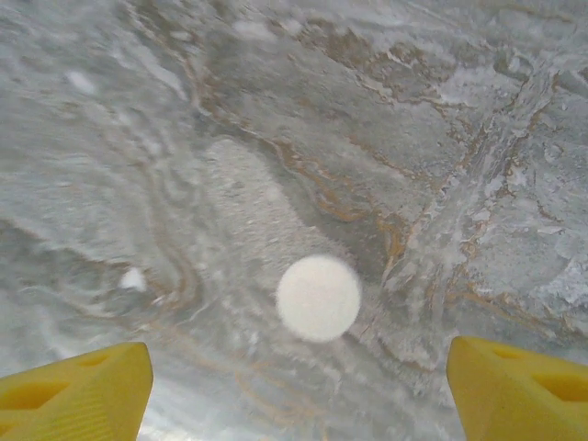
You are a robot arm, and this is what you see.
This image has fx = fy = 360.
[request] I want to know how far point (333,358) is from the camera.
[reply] Point (333,358) sits about 0.247 metres away.
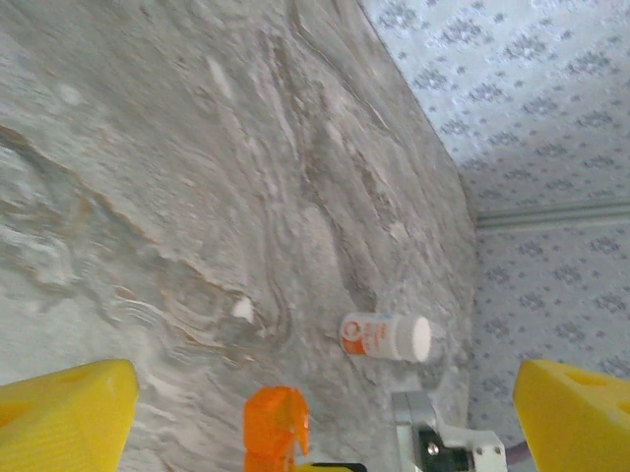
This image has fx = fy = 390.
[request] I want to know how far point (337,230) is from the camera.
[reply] Point (337,230) sits about 0.408 metres away.
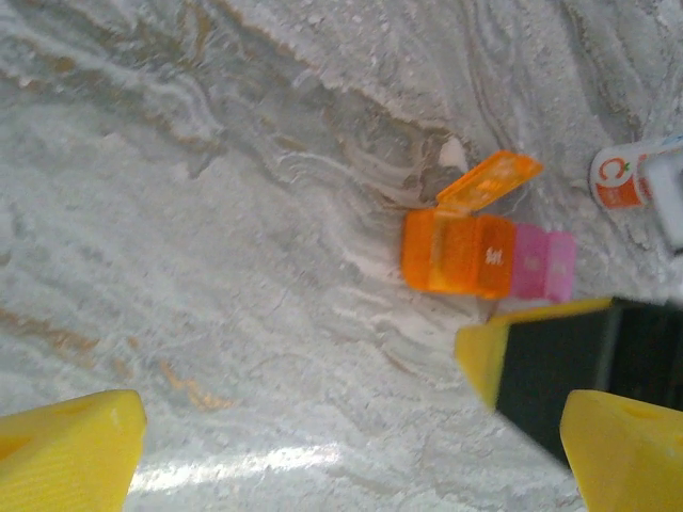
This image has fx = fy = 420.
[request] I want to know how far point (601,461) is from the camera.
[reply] Point (601,461) sits about 0.084 metres away.
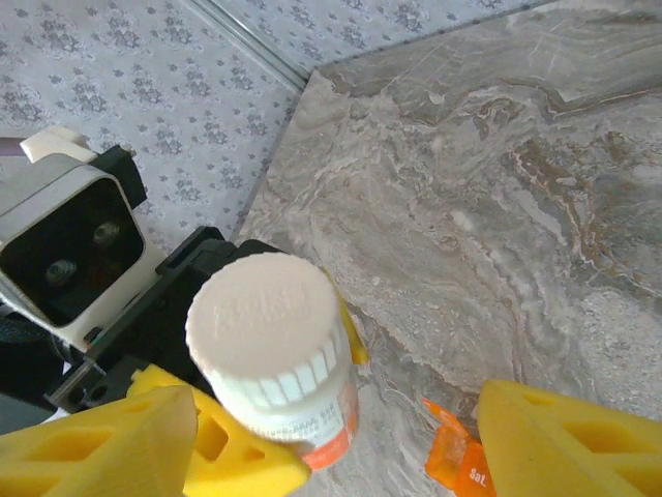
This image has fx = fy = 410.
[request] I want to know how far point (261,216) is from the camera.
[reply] Point (261,216) sits about 0.696 metres away.
